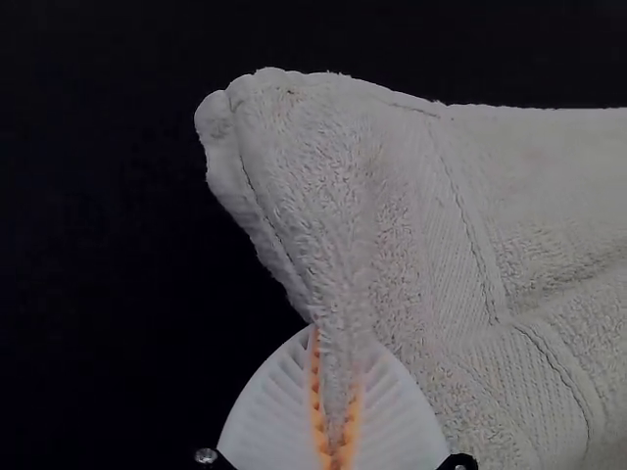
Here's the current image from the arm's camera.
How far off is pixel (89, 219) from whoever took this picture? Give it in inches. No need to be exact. about 6 in
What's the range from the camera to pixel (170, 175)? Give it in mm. about 177 mm
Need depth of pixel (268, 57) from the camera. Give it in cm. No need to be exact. about 21 cm
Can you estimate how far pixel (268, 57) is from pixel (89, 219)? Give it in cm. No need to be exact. about 10 cm
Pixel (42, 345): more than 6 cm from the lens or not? yes
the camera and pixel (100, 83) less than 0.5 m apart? yes
